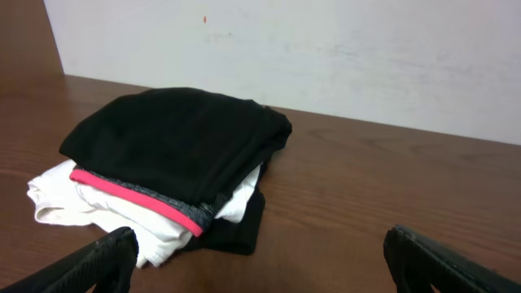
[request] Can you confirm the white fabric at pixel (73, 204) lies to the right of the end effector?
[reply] Nope
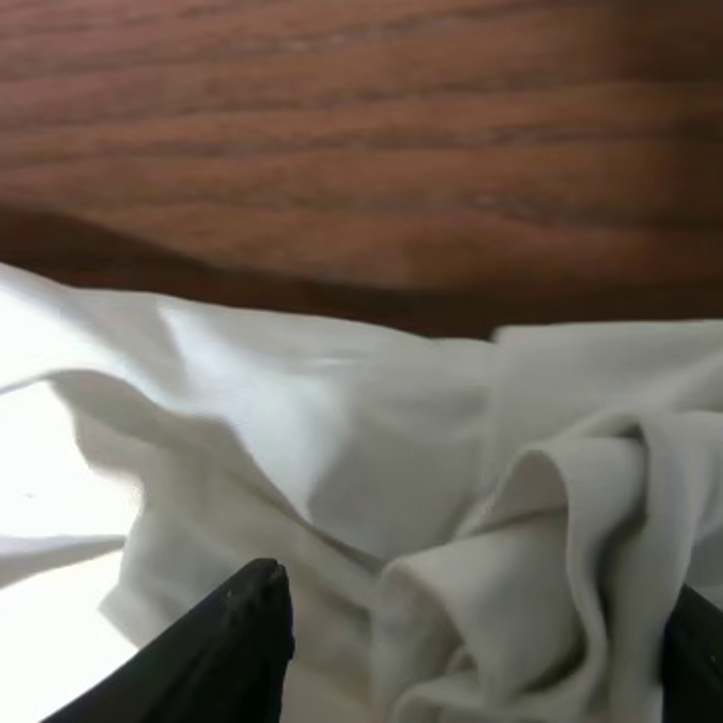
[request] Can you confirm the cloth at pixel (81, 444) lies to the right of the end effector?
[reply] Nope
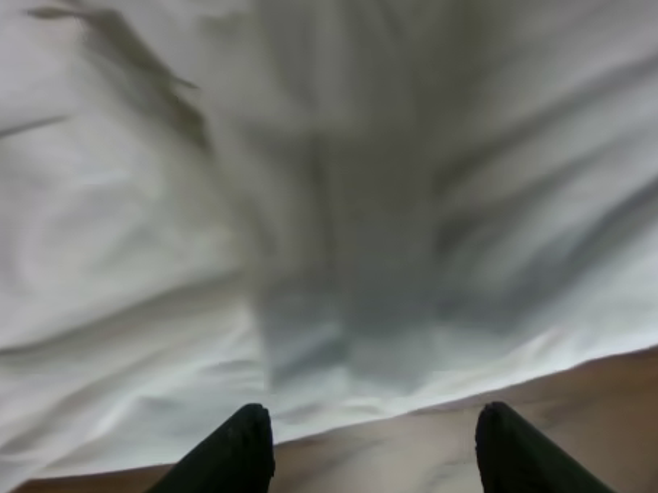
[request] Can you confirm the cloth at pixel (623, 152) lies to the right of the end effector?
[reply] Yep
